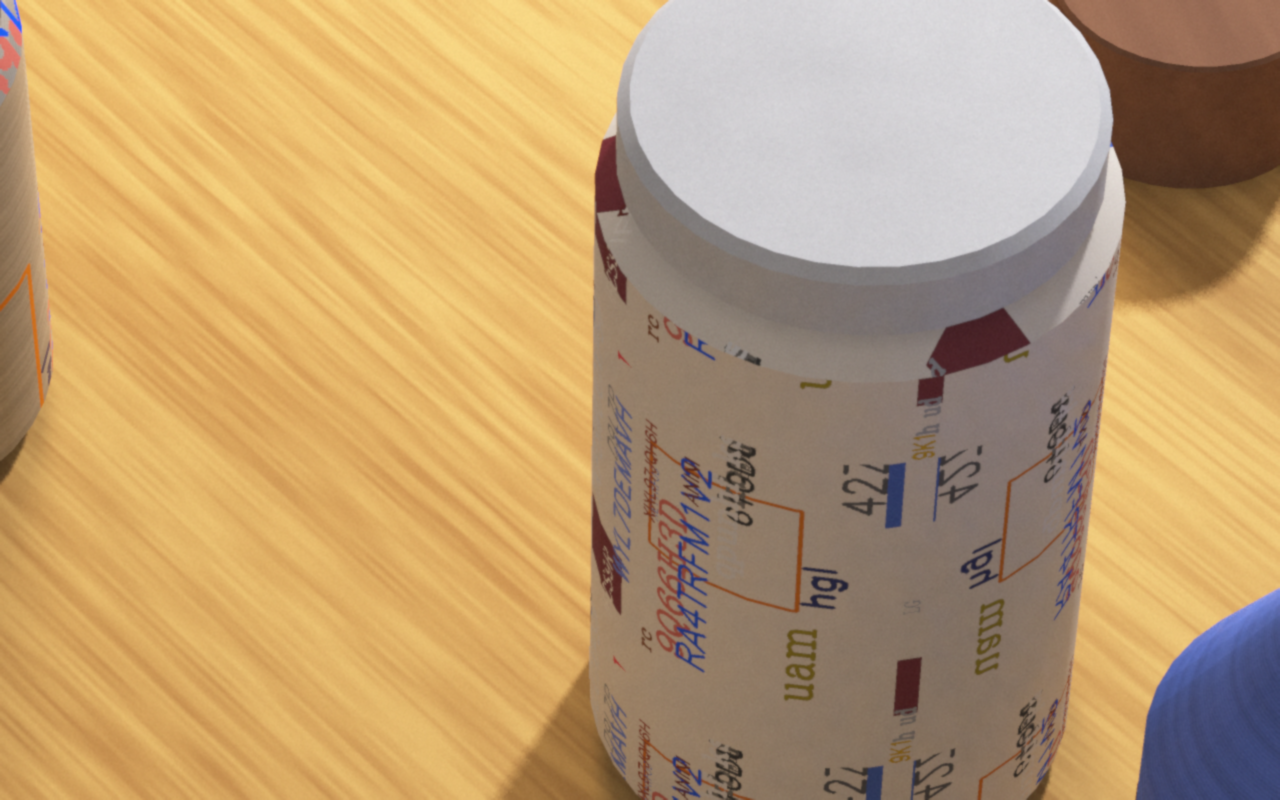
* **distance from camera to the jar at column 847, row 396 (cm):** 82.8
* **distance from camera to the surface at column 733, row 196 (cm):** 82.5
* **distance from camera to the surface at column 686, row 618 (cm):** 88.2
* **distance from camera to the surface at column 746, row 555 (cm):** 86.1
* **distance from camera to the surface at column 269, row 264 (cm):** 102.1
* **distance from camera to the surface at column 727, row 166 (cm):** 82.9
* **camera range to the surface at column 582, row 235 (cm):** 102.7
* **the jar at column 847, row 396 to the surface at column 733, row 196 straight line (cm):** 3.6
